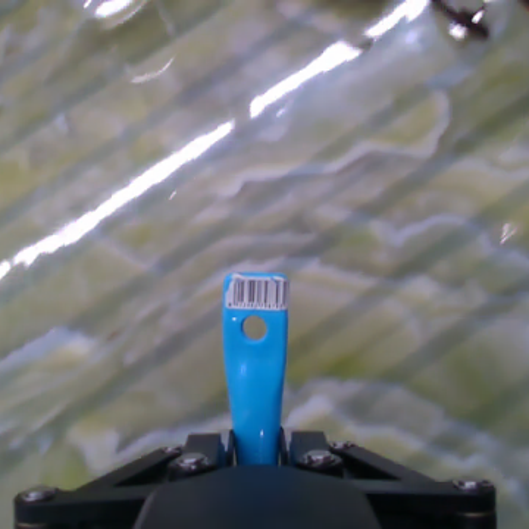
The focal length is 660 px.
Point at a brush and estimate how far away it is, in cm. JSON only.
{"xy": [253, 360], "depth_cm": 15.8}
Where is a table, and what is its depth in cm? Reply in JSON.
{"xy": [457, 294], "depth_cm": 35.0}
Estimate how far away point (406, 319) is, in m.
0.350
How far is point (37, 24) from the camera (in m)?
0.415
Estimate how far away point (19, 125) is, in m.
0.400
